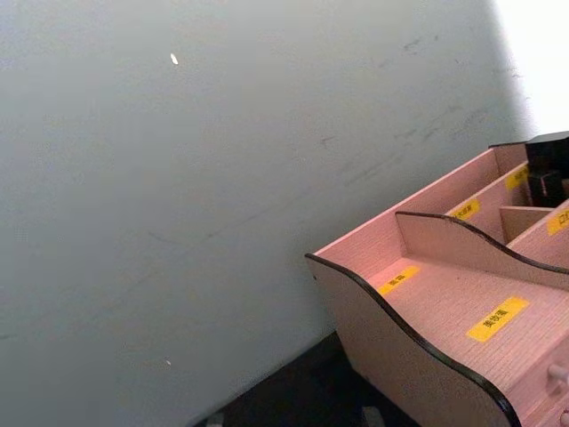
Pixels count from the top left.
Say the depth of the point at (478, 272). -> 0.304 m
depth of the point at (129, 126) -> 0.331 m
Depth of the point at (34, 220) from the viewer? -> 0.324 m
Looking at this photo, what's the depth of the point at (548, 236)? -> 0.303 m
distance from the point at (268, 24) to the point at (548, 236)? -> 0.326 m
